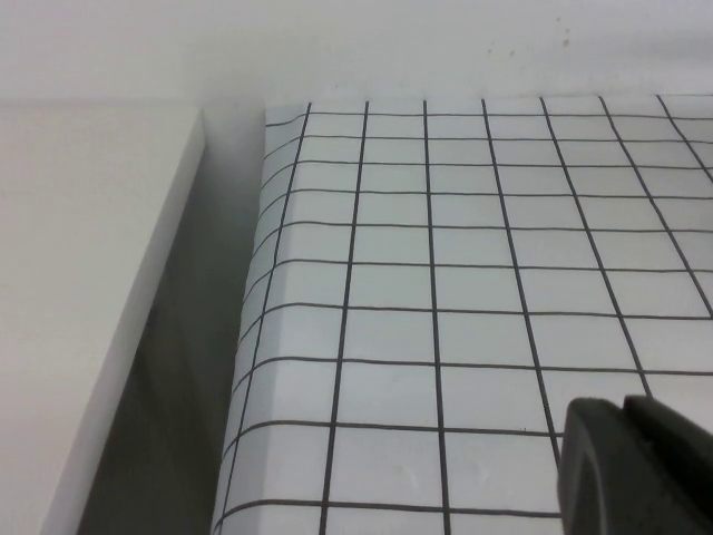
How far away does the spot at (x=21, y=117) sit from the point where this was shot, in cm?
56.0 centimetres
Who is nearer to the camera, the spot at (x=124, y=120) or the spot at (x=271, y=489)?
the spot at (x=271, y=489)
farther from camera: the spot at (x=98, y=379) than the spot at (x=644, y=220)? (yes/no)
no
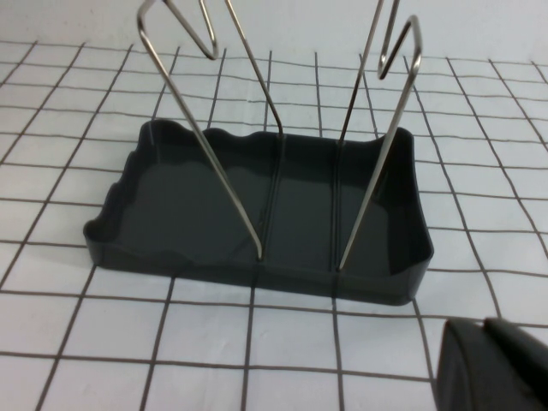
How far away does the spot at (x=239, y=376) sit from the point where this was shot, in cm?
27.4 centimetres
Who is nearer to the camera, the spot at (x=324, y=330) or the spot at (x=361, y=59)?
the spot at (x=324, y=330)
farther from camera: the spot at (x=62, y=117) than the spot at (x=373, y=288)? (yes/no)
yes
